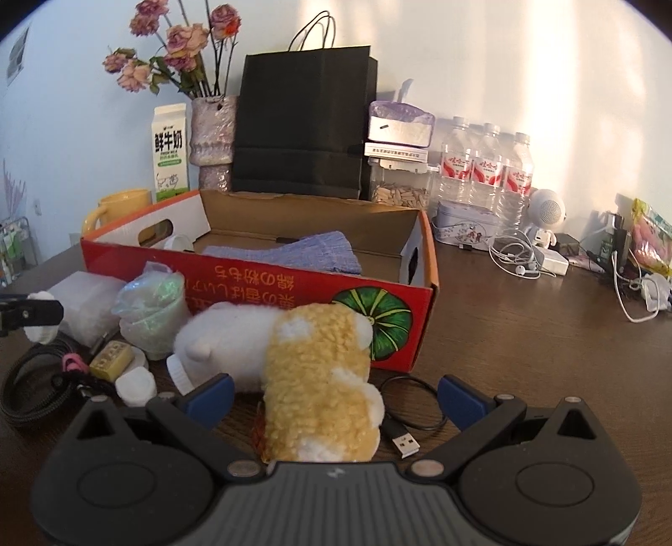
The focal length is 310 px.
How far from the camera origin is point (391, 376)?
21.6cm

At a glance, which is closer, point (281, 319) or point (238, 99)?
point (281, 319)

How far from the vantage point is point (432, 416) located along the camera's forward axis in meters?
0.186

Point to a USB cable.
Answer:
(405, 444)

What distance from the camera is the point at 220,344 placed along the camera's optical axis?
0.534ft

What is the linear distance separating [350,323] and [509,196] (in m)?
0.512

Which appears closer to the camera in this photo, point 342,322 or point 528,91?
point 342,322

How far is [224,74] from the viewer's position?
491mm

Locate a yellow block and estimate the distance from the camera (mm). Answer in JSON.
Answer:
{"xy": [111, 358], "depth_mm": 169}

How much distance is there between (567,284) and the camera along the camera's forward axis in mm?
405

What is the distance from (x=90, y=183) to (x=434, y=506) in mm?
1271

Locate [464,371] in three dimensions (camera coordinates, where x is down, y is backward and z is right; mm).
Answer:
(54, -226, 99)

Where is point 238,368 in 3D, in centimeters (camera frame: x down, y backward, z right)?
(3.6, -16.2, -5.4)

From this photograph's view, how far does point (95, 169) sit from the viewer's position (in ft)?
2.517

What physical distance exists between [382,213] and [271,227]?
0.509ft

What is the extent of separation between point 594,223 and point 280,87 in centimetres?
71.2

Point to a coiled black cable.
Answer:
(29, 390)

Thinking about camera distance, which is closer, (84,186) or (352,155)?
(352,155)

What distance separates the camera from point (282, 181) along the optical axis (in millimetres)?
543

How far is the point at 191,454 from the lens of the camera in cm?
5.9

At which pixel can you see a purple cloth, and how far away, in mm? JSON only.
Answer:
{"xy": [294, 251], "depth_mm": 299}
